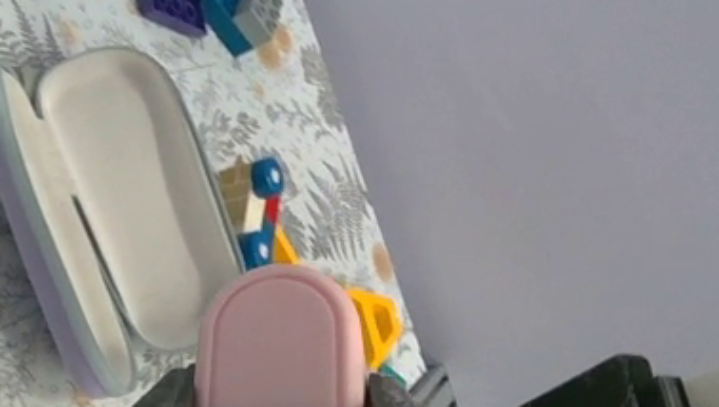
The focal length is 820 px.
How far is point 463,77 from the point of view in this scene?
82.0cm

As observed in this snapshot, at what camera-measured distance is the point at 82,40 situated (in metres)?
0.516

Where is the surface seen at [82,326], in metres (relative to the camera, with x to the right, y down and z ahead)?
(-0.133, 0.059, 0.380)

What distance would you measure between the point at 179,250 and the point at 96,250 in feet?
0.183

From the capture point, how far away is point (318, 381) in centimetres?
12.5

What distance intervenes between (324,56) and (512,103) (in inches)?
7.85

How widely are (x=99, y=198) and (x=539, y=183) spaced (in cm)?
46.5

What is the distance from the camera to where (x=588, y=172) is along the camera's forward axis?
0.794 metres

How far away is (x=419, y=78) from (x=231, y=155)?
0.270m

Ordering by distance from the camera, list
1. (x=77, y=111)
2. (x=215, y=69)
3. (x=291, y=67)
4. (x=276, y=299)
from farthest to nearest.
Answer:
(x=291, y=67) > (x=215, y=69) > (x=77, y=111) > (x=276, y=299)

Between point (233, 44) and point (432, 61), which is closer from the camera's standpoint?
point (233, 44)

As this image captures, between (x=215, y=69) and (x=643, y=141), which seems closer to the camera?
(x=215, y=69)

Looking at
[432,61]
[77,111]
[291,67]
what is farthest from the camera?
[432,61]

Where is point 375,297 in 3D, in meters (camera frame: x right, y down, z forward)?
(0.014, 0.088, 0.760)

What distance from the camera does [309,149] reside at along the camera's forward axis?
29.74 inches

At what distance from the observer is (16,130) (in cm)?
38.1

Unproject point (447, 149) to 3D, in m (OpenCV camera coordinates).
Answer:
(0.086, -0.053, 0.838)

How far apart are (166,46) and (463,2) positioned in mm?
327

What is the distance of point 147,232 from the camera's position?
495 millimetres

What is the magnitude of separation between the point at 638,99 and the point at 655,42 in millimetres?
50

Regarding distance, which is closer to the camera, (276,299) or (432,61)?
(276,299)

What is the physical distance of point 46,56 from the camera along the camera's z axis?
48.4 cm

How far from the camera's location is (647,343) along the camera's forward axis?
798 mm
